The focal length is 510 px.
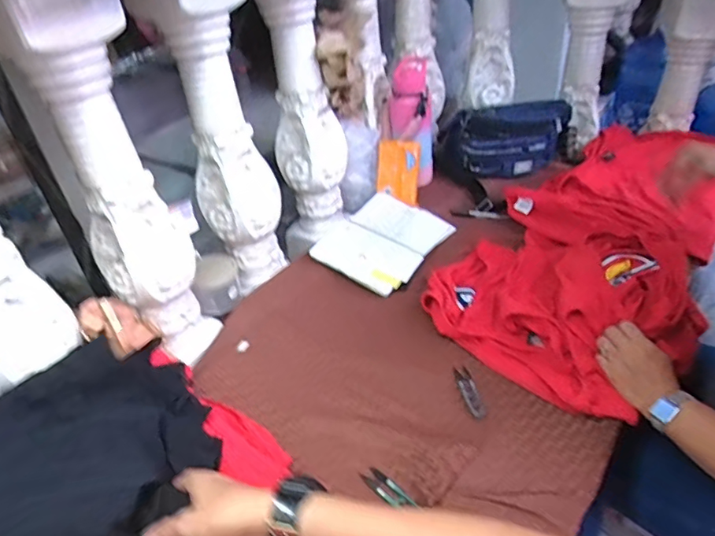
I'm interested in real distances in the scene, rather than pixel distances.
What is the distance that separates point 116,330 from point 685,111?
1.38 metres

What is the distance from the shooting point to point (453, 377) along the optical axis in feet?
2.46

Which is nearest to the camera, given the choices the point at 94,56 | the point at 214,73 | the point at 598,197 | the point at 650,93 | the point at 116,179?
the point at 94,56

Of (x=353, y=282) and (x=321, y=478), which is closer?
(x=321, y=478)

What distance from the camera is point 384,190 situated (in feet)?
3.61

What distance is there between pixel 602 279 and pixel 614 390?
0.19 meters

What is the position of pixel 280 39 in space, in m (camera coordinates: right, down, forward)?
(-0.136, -0.402, 0.914)

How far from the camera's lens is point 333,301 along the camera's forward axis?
0.91 metres

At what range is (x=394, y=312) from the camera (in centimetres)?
87.9

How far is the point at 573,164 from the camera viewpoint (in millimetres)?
1223

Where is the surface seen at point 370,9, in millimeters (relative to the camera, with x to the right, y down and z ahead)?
(26, -511, 1030)

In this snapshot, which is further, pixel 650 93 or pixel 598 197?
pixel 650 93

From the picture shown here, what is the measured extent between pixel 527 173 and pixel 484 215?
18.3cm

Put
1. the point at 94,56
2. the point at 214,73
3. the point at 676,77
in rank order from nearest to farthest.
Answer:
1. the point at 94,56
2. the point at 214,73
3. the point at 676,77

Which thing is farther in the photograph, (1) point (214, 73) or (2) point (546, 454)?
(1) point (214, 73)

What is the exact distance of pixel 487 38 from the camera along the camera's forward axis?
3.929 feet

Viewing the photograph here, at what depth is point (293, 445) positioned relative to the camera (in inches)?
26.50

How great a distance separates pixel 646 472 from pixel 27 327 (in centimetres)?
84.3

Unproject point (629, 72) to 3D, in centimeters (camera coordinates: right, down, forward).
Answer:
(111.2, -80.0, 213.0)

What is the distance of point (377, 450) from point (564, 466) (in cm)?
23.1

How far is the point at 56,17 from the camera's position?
592 millimetres

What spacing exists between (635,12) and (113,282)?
2.31m

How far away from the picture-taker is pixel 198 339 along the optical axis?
85.0 centimetres
